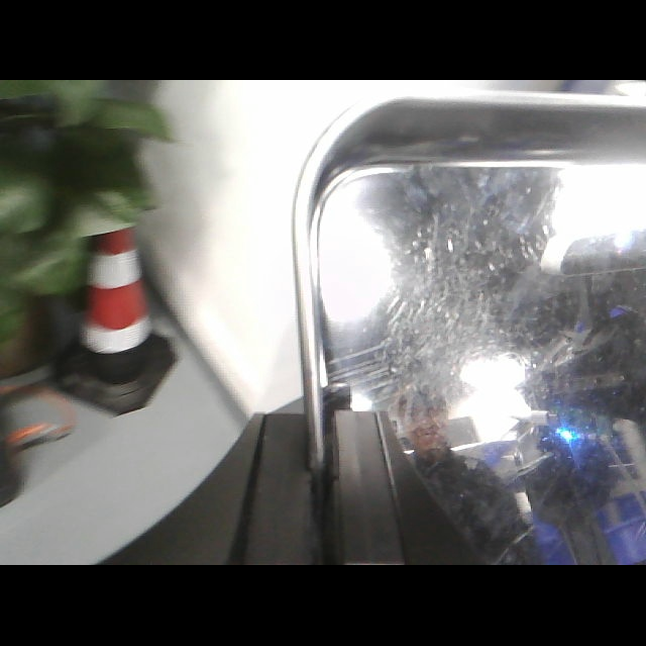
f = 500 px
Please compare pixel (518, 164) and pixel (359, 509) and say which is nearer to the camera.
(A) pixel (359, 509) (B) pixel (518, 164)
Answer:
(A) pixel (359, 509)
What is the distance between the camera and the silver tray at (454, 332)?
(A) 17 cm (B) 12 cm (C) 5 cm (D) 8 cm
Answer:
(A) 17 cm
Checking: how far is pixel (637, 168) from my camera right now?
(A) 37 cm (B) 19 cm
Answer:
(B) 19 cm
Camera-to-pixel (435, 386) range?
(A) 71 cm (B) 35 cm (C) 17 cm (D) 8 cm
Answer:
(C) 17 cm
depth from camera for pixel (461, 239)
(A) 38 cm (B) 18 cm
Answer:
(B) 18 cm
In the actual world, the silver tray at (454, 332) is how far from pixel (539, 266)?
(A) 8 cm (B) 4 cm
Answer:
(B) 4 cm
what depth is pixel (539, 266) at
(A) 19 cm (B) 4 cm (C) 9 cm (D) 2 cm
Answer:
(A) 19 cm
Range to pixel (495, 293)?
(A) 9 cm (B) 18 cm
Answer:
(B) 18 cm
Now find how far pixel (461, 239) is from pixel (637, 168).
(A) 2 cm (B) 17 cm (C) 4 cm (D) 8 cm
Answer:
(D) 8 cm
